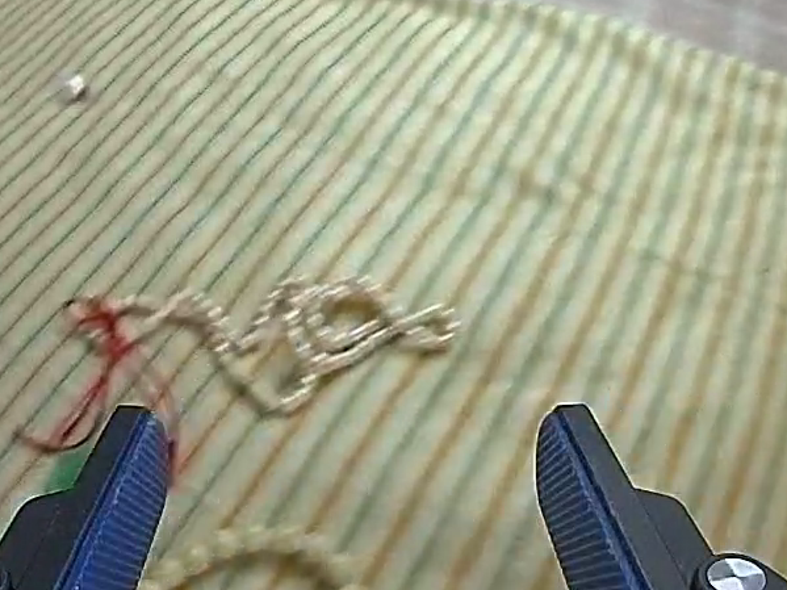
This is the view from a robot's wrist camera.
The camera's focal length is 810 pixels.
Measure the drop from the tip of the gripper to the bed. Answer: 2.6 inches
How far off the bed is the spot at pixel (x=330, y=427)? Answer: 0.0 inches
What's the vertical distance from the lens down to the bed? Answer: 7.4 inches
